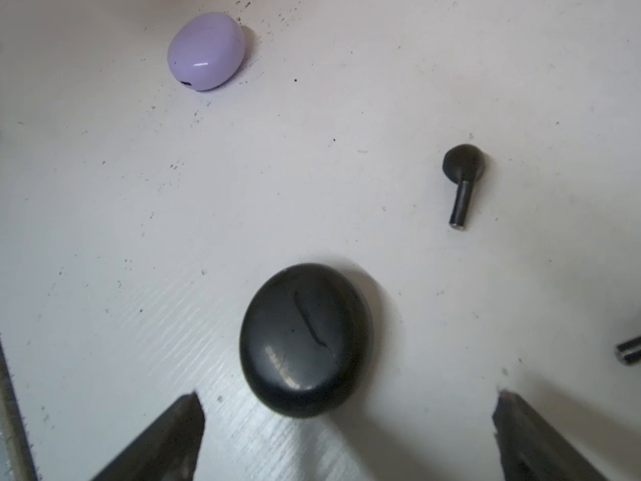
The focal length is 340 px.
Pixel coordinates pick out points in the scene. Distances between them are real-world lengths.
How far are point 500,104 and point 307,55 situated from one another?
0.370 feet

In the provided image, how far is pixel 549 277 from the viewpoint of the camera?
4.56 inches

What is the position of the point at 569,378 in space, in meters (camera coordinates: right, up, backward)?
(0.078, -0.040, -0.105)

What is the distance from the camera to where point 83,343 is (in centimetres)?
17.8

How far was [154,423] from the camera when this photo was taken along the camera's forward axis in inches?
3.32

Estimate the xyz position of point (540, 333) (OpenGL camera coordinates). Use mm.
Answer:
(74, -29, -111)

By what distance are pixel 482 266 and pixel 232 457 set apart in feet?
0.37

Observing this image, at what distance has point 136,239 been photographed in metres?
0.19

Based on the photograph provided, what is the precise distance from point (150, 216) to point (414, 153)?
0.468 feet

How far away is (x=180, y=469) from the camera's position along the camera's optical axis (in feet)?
0.30

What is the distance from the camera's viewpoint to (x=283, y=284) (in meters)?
0.13

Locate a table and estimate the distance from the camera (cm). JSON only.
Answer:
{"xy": [551, 196], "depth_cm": 12.5}

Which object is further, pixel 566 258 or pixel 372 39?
pixel 372 39

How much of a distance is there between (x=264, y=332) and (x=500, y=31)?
0.17 metres

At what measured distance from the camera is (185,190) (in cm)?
19.2

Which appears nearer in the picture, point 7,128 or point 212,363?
point 212,363

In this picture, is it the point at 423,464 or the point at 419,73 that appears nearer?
the point at 423,464

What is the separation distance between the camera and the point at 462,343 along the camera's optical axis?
0.12 m
